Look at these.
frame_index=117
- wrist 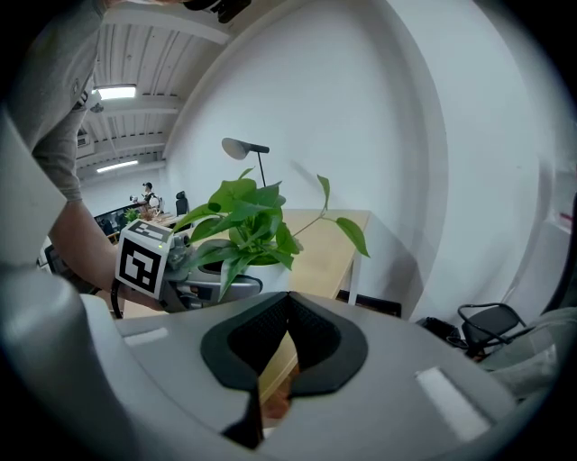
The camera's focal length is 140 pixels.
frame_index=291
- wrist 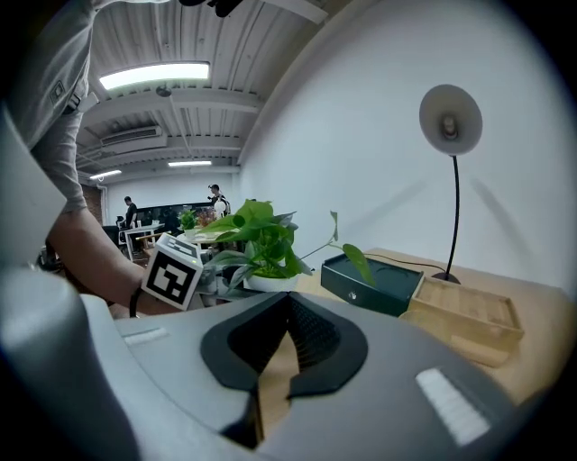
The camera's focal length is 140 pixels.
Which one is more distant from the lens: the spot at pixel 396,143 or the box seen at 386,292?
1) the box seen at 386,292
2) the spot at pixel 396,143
2) the spot at pixel 396,143
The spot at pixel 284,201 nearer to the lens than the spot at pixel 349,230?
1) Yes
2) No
2) No
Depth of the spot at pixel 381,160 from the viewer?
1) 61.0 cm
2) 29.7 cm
1) 61.0 cm
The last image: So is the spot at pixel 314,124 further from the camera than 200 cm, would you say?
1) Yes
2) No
2) No
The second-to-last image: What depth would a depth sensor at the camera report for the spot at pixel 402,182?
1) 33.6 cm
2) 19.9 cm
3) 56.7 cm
3) 56.7 cm
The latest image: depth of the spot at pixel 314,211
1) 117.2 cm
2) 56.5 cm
1) 117.2 cm
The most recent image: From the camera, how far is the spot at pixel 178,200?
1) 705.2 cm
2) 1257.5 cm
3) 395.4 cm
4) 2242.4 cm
3) 395.4 cm
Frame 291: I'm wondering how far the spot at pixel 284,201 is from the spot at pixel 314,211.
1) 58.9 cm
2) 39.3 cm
1) 58.9 cm
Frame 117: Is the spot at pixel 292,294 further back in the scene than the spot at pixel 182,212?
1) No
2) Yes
1) No
